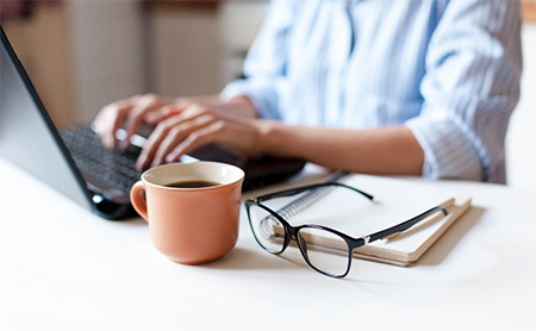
The coffee mug at (191, 208) is roughly 3.7 inches across.
From one end to the other, the eyeglasses at (310, 232) are roughly 7.3 inches.
The picture puts the eyeglasses at (310, 232) at a depth of 29.1 inches.
